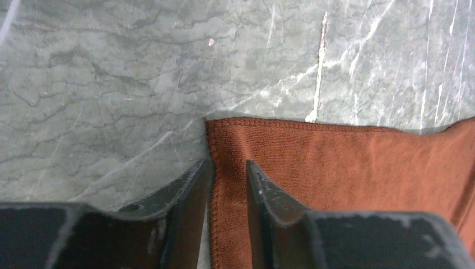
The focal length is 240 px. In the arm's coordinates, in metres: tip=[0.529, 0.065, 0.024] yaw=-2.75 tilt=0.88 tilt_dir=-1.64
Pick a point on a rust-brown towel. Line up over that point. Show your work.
Rust-brown towel: pixel (345, 167)
Going straight down, the gripper lands at: (217, 160)
Offset right in the picture ≈ 0.135 m
Offset up in the picture ≈ -0.021 m
Picture right, in the arm's axes = (cos(yaw), sin(yaw)) = (cos(-2.75), sin(-2.75)) = (-0.924, -0.382)
Picture up, in the arm's axes = (-sin(yaw), cos(yaw)) = (0.382, -0.924)
Move = offset right * picture right + offset up * picture up = 0.135 * (-0.924, -0.382) + (-0.021) * (0.382, -0.924) = (-0.133, -0.032) m
New position = tip + move = (0.529, 0.065) + (-0.133, -0.032) = (0.396, 0.033) m
Distance to move = sqrt((-0.133)^2 + (-0.032)^2) = 0.137 m
Lined up to begin with (within 0.02 m)? 0.137 >= 0.02, so no
